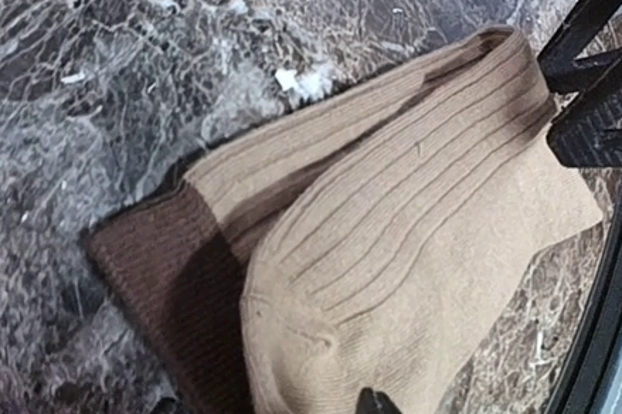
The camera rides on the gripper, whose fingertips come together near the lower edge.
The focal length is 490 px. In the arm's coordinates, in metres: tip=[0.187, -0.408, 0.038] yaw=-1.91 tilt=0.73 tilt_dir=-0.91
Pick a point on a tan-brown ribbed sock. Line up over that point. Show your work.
Tan-brown ribbed sock: at (380, 281)
Where the gripper would land: (253, 400)
Error right in the picture ≈ 0.040 m
Error up in the picture ≈ 0.025 m
Picture right, in the arm's axes = (cos(yaw), sin(yaw)) = (cos(-1.91), sin(-1.91)) = (-0.333, -0.943)
Picture up, in the arm's axes = (-sin(yaw), cos(yaw)) = (0.943, -0.333)
Move = error right × picture right + error up × picture up = 0.040 × (-0.333, -0.943) + 0.025 × (0.943, -0.333) = (0.010, -0.046) m
New position = tip + move = (0.187, -0.408) + (0.010, -0.046) = (0.197, -0.454) m
Length of the move = √(0.010² + (-0.046)²) = 0.047 m
Lined up before the move (within 0.02 m)? 0.047 ≥ 0.02, so no
